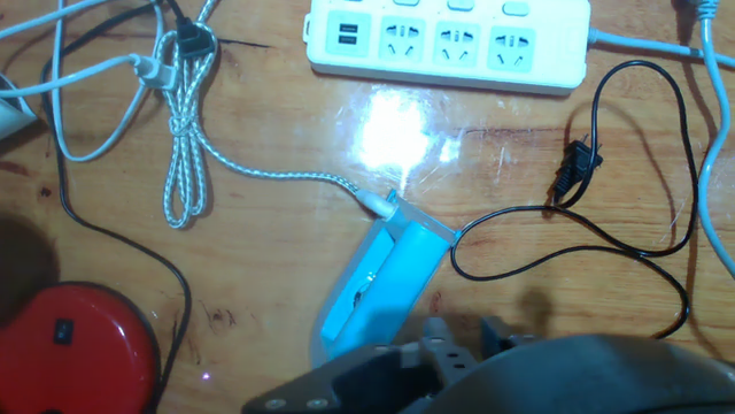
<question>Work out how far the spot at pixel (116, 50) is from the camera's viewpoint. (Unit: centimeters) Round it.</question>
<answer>Approximately 44 cm</answer>
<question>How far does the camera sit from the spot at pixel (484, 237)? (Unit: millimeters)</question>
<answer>Approximately 430 mm</answer>
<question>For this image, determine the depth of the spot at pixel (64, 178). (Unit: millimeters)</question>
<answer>Approximately 444 mm</answer>
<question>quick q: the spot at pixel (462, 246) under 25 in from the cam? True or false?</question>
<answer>True</answer>
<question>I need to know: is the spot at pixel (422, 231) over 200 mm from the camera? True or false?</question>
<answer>True</answer>
